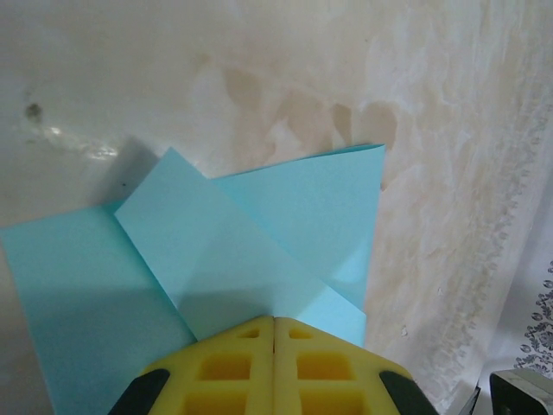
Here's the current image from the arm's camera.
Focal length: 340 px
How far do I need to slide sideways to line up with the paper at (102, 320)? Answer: Around 1.2 in to the left.
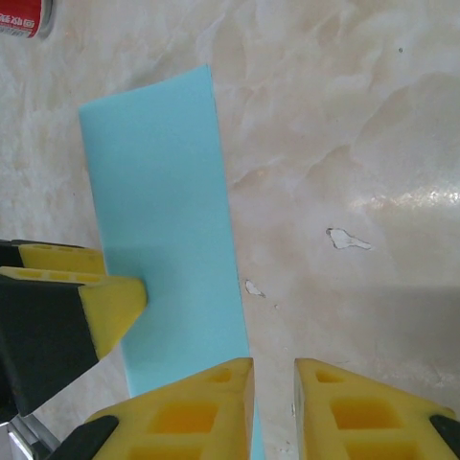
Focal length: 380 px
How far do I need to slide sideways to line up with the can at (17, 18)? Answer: Around 6.8 in to the left.
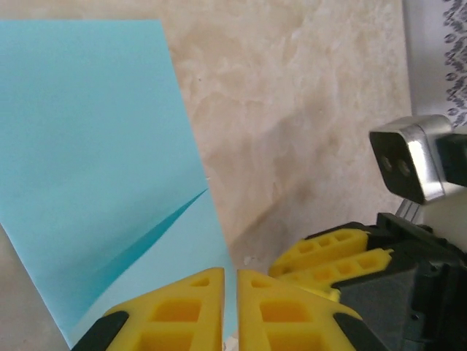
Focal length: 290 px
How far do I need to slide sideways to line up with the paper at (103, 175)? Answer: Around 2.3 in to the left.
